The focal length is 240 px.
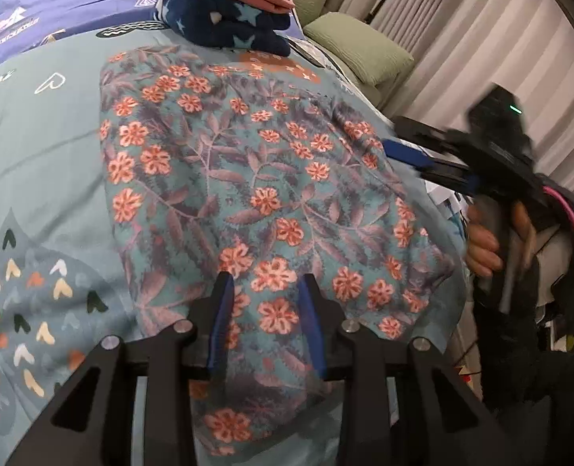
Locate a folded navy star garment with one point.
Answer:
(228, 22)

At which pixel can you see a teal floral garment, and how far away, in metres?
[260, 191], 0.147 metres

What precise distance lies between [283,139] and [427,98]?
1.20m

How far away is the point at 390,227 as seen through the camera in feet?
0.53

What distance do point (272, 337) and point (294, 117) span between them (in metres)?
0.17

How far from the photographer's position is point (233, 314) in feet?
0.35

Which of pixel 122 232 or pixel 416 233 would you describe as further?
pixel 416 233

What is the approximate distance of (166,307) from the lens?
0.292 feet

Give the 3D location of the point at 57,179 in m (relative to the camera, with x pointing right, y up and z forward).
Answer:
(-0.153, 0.034, 0.106)

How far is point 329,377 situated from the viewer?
0.07 m

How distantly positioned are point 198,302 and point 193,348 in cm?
2.5

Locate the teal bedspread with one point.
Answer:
(38, 176)

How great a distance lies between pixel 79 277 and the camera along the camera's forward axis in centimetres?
9.2

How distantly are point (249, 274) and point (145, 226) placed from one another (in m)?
0.06

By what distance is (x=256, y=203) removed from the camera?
5.61 inches

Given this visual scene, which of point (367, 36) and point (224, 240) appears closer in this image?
point (224, 240)

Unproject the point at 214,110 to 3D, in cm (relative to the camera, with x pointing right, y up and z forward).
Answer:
(-5.5, 9.4, 16.4)

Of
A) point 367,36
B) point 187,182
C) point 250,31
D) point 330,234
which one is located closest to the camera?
point 187,182

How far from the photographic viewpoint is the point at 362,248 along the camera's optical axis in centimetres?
15.1

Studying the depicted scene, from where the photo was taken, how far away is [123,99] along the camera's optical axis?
121 mm
